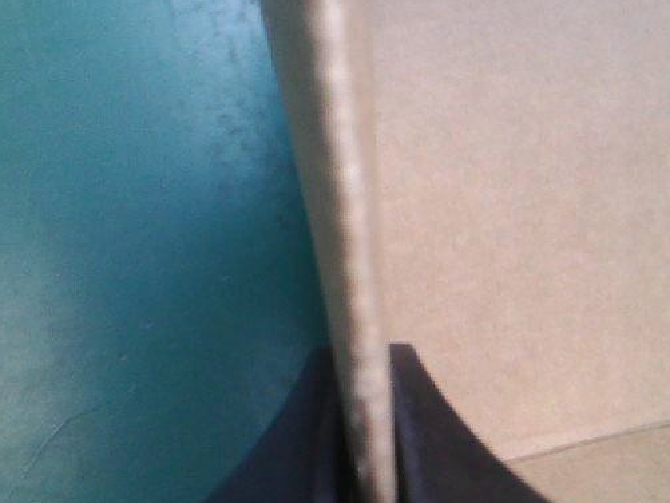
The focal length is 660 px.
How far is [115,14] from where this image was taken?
21.6cm

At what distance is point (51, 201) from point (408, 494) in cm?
18.4

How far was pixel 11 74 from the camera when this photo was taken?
8.50 inches

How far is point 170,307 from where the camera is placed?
0.231 meters

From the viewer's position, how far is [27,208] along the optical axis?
0.221 meters

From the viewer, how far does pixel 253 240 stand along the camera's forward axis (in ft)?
0.759

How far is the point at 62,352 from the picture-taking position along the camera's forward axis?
228 millimetres

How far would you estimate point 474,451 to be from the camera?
0.081m

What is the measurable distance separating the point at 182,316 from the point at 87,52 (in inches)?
3.65

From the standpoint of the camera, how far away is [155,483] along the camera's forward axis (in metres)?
0.236

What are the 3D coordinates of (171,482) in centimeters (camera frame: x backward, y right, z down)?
(-23.6, -5.6, 8.0)

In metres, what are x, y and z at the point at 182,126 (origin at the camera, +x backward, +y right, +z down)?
(-0.222, -0.051, -0.042)

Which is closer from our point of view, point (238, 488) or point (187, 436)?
point (238, 488)

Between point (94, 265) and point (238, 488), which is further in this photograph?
point (94, 265)

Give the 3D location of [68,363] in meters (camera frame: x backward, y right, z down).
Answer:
(-0.229, -0.089, 0.037)

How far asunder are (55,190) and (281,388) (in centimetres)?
10.2

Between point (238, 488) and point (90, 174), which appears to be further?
point (90, 174)

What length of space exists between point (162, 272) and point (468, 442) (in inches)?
6.49

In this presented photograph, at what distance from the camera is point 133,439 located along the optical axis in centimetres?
23.4

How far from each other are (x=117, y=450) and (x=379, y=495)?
163mm

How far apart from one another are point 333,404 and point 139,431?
6.23 inches
